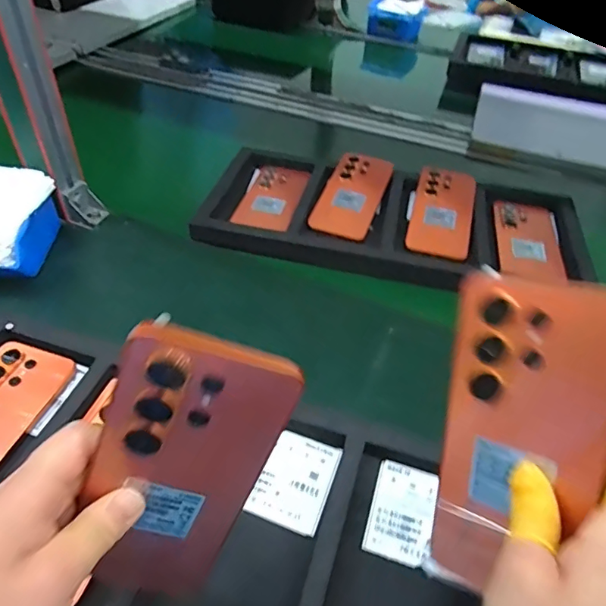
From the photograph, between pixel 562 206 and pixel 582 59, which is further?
pixel 582 59

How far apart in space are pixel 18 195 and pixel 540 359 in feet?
1.740

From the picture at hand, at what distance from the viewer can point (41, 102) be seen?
53.1 cm

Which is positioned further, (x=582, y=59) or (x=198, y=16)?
(x=198, y=16)

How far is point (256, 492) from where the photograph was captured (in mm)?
381

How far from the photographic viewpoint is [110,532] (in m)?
0.231

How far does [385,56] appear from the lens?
1.308 meters

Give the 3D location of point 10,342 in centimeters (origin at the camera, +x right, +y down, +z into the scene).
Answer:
(-27.2, 3.6, 45.7)

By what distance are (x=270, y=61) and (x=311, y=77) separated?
5.61 inches

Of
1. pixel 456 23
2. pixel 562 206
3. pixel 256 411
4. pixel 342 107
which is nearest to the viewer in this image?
pixel 256 411

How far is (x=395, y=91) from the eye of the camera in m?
1.346

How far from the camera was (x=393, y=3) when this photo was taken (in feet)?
4.247

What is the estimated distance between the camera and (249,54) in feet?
4.611

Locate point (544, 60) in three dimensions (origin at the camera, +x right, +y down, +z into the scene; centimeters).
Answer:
(53.9, -54.2, 109.0)

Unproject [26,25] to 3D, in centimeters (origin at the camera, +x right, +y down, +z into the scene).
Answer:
(-27.6, -27.7, 48.8)

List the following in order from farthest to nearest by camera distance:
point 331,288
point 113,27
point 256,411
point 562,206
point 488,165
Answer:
point 113,27
point 488,165
point 562,206
point 331,288
point 256,411

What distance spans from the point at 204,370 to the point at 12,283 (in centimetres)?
43.3

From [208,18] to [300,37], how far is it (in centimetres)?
28.9

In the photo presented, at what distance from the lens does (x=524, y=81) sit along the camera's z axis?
41.95 inches

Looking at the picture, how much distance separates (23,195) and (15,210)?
2.2 centimetres

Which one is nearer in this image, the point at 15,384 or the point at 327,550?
the point at 327,550

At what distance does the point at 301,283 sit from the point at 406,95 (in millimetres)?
1028

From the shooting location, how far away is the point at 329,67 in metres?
1.334
